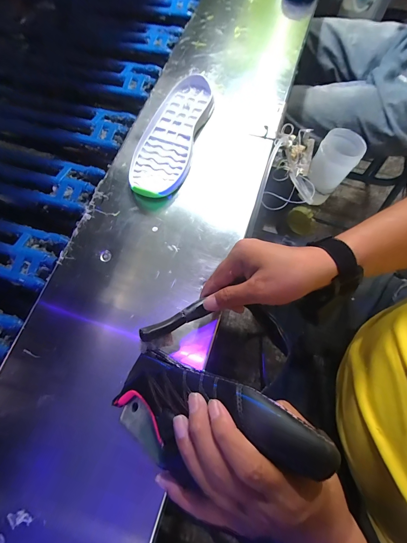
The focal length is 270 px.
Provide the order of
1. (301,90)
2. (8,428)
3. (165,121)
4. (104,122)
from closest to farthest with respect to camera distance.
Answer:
(8,428), (165,121), (104,122), (301,90)

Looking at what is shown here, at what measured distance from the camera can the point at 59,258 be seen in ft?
1.258

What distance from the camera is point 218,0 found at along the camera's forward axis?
0.585m

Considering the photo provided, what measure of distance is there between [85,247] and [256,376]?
0.790m

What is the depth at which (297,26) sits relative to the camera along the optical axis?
554mm

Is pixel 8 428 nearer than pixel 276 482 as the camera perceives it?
No

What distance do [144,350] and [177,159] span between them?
0.296m

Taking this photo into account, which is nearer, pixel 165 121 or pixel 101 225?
pixel 101 225

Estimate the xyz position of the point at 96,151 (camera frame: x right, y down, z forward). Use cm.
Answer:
(-19.7, -22.1, 50.0)

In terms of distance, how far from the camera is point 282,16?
0.585 m

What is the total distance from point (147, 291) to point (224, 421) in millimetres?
201

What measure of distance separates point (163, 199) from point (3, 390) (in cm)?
32.0

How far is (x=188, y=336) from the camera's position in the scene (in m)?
0.333

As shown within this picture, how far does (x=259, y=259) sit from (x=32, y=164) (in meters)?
0.463

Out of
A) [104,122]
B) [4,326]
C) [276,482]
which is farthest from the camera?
[104,122]

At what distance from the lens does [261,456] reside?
0.190 metres

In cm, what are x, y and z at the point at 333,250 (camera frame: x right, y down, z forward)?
(13.2, -2.1, 27.4)

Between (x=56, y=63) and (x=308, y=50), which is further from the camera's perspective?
(x=308, y=50)

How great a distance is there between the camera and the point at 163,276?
0.365 meters

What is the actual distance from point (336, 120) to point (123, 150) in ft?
1.710

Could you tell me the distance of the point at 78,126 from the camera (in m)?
0.513

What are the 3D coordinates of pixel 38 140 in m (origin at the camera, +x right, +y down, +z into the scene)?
(-0.312, -0.247, 0.513)

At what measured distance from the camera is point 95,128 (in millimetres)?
507
